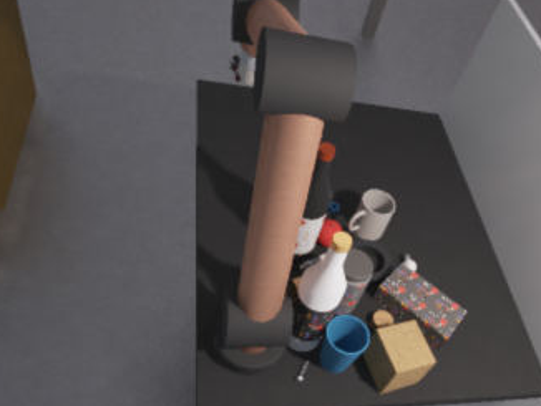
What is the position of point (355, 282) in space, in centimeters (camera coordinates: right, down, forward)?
(16.1, 15.0, 96.5)

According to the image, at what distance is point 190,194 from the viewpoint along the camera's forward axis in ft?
7.416

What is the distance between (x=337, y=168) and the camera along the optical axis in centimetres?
135.4

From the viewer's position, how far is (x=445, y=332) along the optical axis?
0.997 m

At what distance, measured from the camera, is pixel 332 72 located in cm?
61.6

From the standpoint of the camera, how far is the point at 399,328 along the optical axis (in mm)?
937

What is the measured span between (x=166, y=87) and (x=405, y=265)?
191.3cm

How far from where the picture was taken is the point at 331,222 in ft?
3.745

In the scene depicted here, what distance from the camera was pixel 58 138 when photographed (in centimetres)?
234.8

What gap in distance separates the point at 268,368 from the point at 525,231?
694mm

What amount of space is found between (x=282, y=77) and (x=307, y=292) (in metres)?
0.381

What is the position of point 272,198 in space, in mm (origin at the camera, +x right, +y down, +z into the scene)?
(5, -6, 721)

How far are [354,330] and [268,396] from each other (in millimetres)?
195

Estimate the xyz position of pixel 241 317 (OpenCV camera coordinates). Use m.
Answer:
(-0.046, 0.187, 0.856)

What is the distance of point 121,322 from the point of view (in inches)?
71.71

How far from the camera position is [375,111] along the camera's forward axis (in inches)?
61.21
